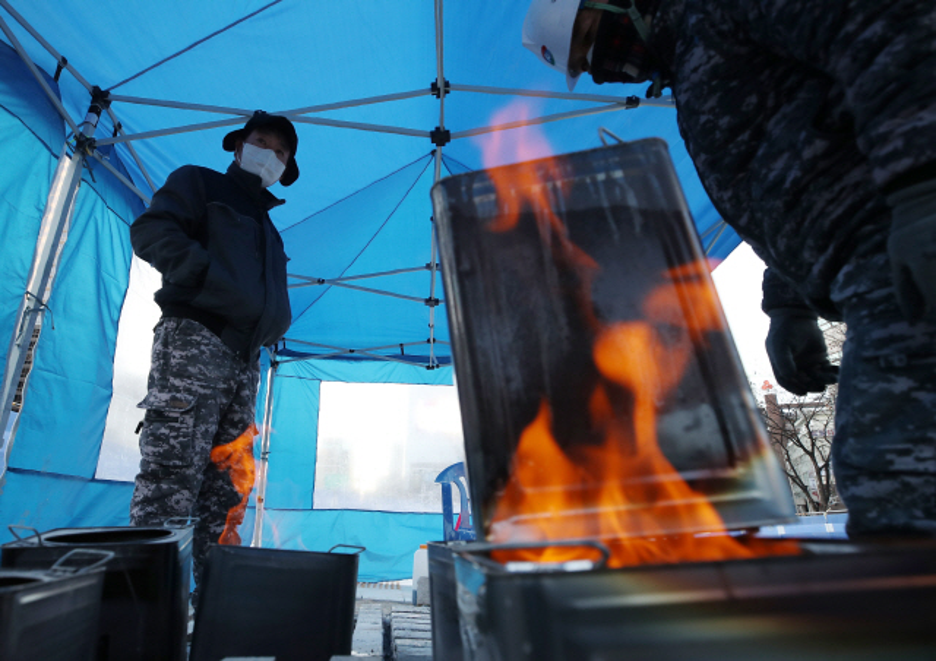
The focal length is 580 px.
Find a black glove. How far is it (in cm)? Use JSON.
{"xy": [799, 351], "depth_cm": 117.9}
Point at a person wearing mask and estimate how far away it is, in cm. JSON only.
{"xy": [209, 322], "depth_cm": 180.0}
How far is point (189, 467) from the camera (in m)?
1.621
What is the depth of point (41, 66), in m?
2.384
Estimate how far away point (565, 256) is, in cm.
87.9
